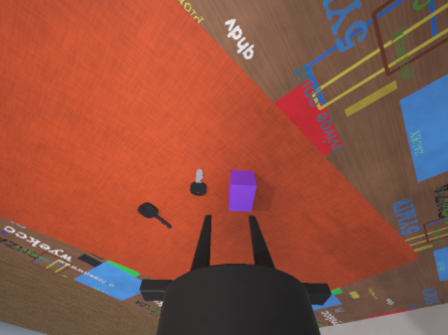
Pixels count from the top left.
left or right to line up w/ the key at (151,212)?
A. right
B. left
B. left
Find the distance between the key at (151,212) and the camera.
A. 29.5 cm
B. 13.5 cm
A. 29.5 cm
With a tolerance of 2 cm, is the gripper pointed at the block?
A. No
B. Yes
A. No
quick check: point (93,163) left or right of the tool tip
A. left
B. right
A. left
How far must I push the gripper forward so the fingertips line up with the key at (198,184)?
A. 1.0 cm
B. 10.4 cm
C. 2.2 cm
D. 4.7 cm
B. 10.4 cm
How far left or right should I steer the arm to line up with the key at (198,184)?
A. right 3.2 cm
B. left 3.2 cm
B. left 3.2 cm
